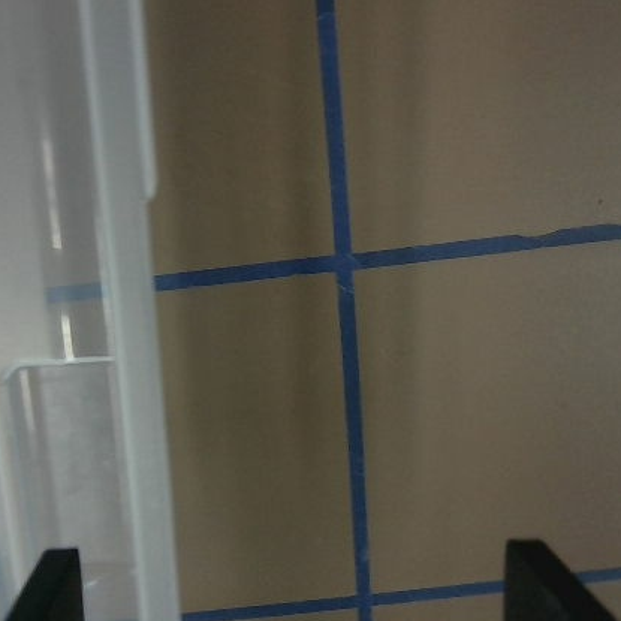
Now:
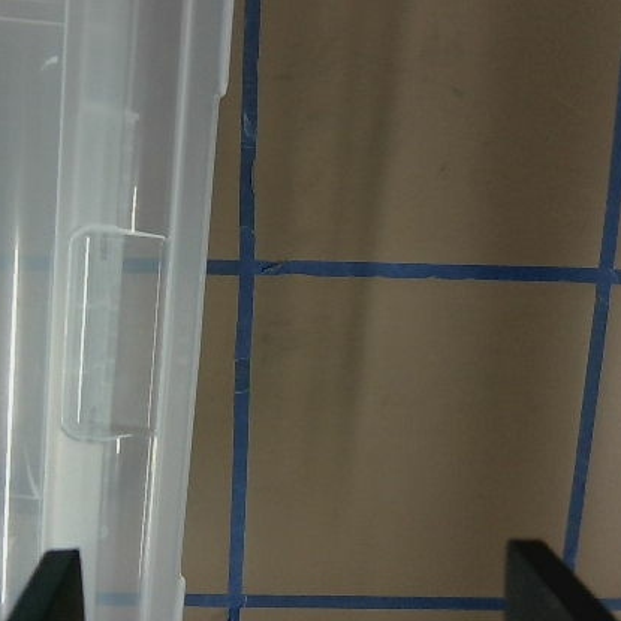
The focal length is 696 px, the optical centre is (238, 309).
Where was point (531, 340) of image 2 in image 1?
[276, 341]
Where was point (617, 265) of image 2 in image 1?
[355, 250]
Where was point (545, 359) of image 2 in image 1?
[295, 359]
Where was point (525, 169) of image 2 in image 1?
[229, 159]
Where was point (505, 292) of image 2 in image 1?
[235, 295]
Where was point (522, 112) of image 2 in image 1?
[212, 96]
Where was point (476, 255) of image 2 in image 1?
[195, 260]
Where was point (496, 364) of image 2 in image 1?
[242, 371]
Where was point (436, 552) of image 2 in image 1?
[222, 565]
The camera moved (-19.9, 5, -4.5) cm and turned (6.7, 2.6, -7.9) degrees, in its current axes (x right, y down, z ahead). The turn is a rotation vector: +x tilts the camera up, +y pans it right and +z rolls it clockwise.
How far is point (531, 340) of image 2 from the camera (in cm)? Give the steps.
Same point in image 1: (276, 341)
Lens distortion: small
With the camera's turn undone = (276, 341) rotated by (-6.7, -2.6, 7.9) degrees = (234, 426)
Shift in x = 234 - 531 = -297 px
Pixels from centre = 234 - 238 = -4 px
Depth = (focal length * move right - pixels from centre * move ahead) / shift = (696 * (-19.9) - (-4) * (-4.5)) / (-297) = (-13850.4 - 18) / (-297) = -13868.4 / (-297) = 46.7 cm
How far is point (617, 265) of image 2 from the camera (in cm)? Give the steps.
Same point in image 1: (355, 250)
Lens distortion: small
With the camera's turn undone = (355, 250) rotated by (-6.7, -2.6, 7.9) degrees = (324, 346)
Shift in x = 324 - 617 = -293 px
Pixels from centre = 324 - 238 = 86 px
Depth = (focal length * move right - pixels from centre * move ahead) / shift = (696 * (-19.9) - 86 * (-4.5)) / (-293) = (-13850.4 - (-387)) / (-293) = -13463.4 / (-293) = 46.0 cm
